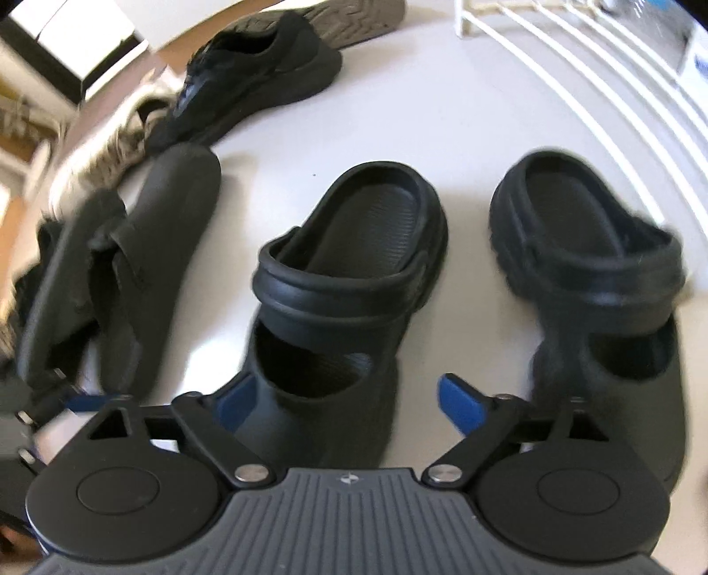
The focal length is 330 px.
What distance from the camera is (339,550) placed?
1.47 inches

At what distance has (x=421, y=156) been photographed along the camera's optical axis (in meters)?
0.271

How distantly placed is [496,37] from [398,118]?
0.711ft

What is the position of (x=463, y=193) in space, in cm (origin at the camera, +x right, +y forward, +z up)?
(9.0, 24.9, 8.8)

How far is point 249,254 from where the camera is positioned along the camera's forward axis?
0.962 ft

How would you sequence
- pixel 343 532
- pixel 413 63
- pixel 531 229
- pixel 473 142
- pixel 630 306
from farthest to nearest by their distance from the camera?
pixel 413 63 > pixel 473 142 > pixel 531 229 > pixel 630 306 > pixel 343 532

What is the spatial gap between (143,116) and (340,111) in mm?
318

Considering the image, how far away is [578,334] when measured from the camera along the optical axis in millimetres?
128

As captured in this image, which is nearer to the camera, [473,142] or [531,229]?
[531,229]

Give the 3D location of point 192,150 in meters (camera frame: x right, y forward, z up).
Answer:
(-0.171, 0.292, 0.159)

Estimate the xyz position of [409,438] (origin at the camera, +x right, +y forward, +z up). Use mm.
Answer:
(38, 208, -95)

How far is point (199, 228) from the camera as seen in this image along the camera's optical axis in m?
0.303

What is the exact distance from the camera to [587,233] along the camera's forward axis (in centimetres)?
16.7

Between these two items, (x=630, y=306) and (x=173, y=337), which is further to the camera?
(x=173, y=337)

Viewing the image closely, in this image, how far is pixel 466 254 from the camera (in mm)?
234

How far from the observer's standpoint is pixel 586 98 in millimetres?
238

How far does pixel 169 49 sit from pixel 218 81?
14.29 inches

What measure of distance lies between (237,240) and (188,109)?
19.7 centimetres

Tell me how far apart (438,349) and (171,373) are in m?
0.250

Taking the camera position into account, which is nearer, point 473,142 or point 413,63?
point 473,142

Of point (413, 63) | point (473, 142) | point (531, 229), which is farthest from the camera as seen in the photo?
point (413, 63)

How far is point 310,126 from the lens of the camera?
1.058ft

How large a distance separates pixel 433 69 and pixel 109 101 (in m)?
1.002
